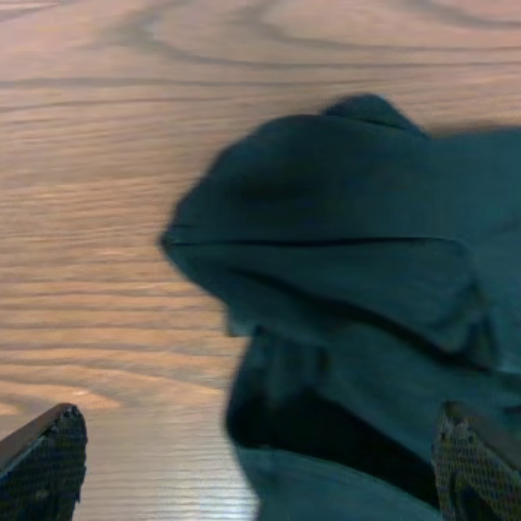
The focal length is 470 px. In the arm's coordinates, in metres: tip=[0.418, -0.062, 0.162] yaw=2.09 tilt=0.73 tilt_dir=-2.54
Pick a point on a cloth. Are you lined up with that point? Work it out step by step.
Cloth: pixel (466, 268)
Where the gripper would land if it went straight down: (270, 404)
Error right in the picture ≈ 0.112 m
Error up in the picture ≈ 0.075 m
Picture right, in the arm's axes = (cos(yaw), sin(yaw)) = (cos(2.09), sin(2.09)) = (-0.496, 0.868)
Picture up, in the arm's axes = (-sin(yaw), cos(yaw)) = (-0.868, -0.496)
Move = error right × picture right + error up × picture up = 0.112 × (-0.496, 0.868) + 0.075 × (-0.868, -0.496) = (-0.121, 0.060) m
Goal = tip + move = (0.418, -0.062) + (-0.121, 0.060) = (0.297, -0.002) m
Distance to move = √((-0.121)² + 0.060²) = 0.135 m
Lined up (within 0.02 m)? 0.135 ≥ 0.02, so no
